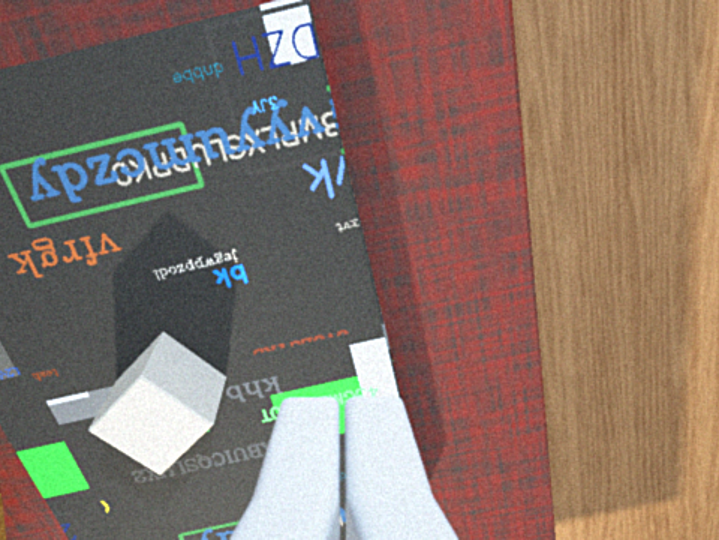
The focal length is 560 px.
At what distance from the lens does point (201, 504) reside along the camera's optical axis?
0.871 ft

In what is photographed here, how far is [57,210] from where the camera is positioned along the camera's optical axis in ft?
0.674

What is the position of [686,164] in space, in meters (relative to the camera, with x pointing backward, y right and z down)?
(-0.913, 0.529, -0.171)

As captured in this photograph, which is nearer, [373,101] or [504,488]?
[373,101]

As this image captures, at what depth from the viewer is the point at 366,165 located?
0.233 m

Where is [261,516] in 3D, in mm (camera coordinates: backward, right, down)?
(-69, -12, 30)

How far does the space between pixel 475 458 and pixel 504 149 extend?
0.536ft

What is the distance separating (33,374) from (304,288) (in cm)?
11.9

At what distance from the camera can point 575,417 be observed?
110.5cm

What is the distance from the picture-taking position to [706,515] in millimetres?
1235

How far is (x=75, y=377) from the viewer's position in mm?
234

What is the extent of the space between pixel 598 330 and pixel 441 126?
0.911 metres

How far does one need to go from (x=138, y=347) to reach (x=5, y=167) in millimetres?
83

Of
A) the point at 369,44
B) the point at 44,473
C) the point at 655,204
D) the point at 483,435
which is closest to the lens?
the point at 369,44

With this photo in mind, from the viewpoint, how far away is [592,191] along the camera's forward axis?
92.1 centimetres

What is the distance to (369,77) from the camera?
21.9 centimetres

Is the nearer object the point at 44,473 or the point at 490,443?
the point at 44,473
